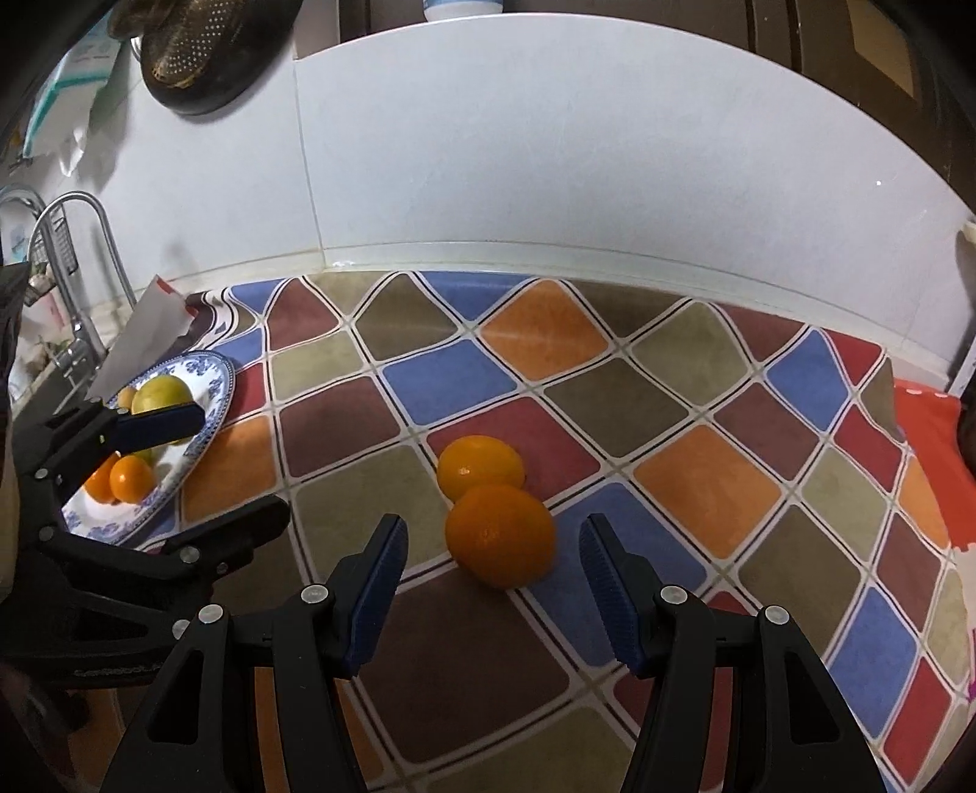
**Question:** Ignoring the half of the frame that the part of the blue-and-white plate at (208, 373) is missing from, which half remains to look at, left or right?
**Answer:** left

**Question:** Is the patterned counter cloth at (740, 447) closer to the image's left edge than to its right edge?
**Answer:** no

